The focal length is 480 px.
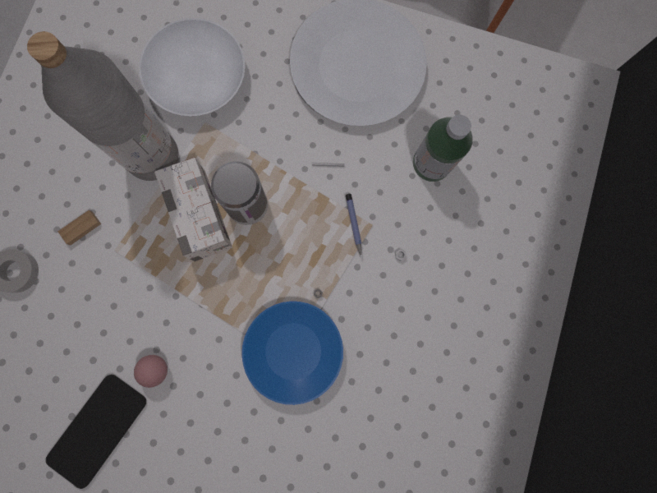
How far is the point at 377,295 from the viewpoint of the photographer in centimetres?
74.9

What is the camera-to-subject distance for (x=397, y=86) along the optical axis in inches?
31.27

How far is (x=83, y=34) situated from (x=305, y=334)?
2.052 feet

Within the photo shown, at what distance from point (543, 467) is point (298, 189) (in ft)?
1.80

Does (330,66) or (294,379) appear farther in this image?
(330,66)

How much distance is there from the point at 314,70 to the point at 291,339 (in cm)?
44.5

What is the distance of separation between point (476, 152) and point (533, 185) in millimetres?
107

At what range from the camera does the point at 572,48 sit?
174.6 centimetres

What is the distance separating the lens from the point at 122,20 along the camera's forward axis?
2.651ft

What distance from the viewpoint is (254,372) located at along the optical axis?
2.322 feet

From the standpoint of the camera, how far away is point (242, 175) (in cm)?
64.4

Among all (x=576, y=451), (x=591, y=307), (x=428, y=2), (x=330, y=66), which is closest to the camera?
(x=576, y=451)

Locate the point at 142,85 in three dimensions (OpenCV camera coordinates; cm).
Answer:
(-29.6, -25.7, 75.7)

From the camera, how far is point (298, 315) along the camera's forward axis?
728 mm

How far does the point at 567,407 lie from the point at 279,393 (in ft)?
1.34

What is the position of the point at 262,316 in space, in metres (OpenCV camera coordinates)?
(-0.100, 0.106, 0.717)

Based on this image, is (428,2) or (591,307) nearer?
(591,307)

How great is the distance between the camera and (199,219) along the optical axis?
68.6 centimetres

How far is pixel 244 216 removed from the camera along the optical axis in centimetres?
69.4

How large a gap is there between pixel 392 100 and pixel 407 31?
0.12 meters

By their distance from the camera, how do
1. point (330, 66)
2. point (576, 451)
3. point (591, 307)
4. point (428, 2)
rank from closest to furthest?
point (576, 451) < point (591, 307) < point (330, 66) < point (428, 2)

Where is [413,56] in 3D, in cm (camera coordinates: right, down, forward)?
(14.3, -31.9, 79.8)
